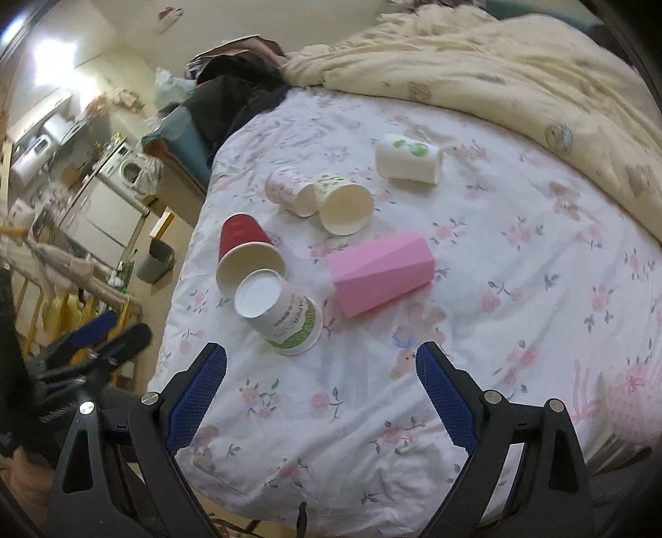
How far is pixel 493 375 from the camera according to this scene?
0.556 ft

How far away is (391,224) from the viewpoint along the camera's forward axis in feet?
1.004

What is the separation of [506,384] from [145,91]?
357.8 centimetres

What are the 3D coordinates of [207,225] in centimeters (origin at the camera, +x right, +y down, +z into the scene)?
(-22.0, -9.6, 45.2)

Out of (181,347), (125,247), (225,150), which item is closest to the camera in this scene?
(181,347)

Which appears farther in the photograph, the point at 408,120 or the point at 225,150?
the point at 225,150

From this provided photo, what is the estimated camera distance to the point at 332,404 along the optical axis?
224 millimetres

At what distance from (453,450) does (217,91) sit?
3.509 feet

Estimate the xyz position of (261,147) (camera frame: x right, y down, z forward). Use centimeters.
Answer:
(-14.2, -30.6, 54.7)

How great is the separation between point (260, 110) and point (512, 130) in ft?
2.533

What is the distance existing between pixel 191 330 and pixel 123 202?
2.678 m

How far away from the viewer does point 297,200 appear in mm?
339

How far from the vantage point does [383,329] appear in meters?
0.243

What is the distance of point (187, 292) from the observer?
0.373 m

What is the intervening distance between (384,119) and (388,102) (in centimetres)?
8.3

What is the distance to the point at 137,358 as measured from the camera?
3.857 ft

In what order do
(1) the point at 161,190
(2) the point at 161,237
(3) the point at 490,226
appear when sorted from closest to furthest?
(3) the point at 490,226, (1) the point at 161,190, (2) the point at 161,237

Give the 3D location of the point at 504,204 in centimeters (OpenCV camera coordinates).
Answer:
(22.3, -8.6, 24.3)

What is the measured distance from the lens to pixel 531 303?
18.2cm

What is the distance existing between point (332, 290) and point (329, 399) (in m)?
0.123

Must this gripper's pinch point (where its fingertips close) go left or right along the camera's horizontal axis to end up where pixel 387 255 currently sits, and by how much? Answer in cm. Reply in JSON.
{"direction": "right", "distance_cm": 5.9}

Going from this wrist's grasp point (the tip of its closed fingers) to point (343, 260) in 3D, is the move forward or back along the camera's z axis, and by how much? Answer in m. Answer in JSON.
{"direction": "forward", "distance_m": 0.104}

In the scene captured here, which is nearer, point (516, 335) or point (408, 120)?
point (516, 335)

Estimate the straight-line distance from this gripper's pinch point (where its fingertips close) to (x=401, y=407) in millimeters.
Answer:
115

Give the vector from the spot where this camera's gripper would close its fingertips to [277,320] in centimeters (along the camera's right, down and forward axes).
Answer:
(-4.0, 0.4, 9.6)

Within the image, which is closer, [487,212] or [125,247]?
[487,212]

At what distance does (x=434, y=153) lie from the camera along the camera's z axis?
0.273 metres
